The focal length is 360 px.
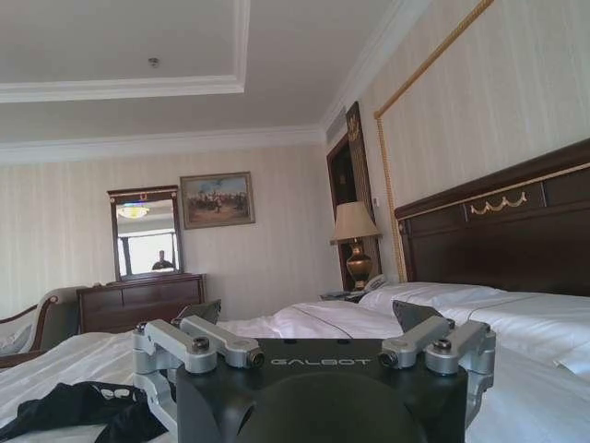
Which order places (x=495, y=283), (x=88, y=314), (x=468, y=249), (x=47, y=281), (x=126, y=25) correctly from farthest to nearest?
(x=47, y=281), (x=88, y=314), (x=126, y=25), (x=468, y=249), (x=495, y=283)

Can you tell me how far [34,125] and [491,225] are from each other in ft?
12.917

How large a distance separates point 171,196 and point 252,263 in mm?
1162

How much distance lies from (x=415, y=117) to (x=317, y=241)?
216.7 centimetres

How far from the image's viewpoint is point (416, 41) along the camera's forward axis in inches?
87.11

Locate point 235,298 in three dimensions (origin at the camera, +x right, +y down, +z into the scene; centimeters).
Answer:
(-61.7, 82.4, 400.2)

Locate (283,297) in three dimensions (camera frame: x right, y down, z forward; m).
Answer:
(-0.088, 0.829, 4.082)

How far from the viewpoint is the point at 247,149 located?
166.53 inches

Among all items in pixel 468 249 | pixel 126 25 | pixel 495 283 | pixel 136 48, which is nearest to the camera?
pixel 495 283

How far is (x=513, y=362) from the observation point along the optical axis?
0.767m

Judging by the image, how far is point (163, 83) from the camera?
3.155 meters

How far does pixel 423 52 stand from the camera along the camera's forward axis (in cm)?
214.2

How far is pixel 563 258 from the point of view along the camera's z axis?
1.319 m

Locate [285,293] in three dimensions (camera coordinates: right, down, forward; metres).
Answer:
(-0.067, 0.779, 4.092)

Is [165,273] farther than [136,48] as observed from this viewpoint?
Yes

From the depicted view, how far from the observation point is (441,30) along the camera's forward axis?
1961 mm

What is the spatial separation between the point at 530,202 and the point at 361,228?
4.830 feet

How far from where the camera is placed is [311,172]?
432.1 centimetres

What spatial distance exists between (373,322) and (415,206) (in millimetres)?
1333

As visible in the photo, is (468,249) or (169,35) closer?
(468,249)

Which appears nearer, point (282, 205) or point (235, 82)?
point (235, 82)

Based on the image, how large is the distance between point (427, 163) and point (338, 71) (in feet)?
4.662

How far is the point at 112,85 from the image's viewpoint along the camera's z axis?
120.90 inches
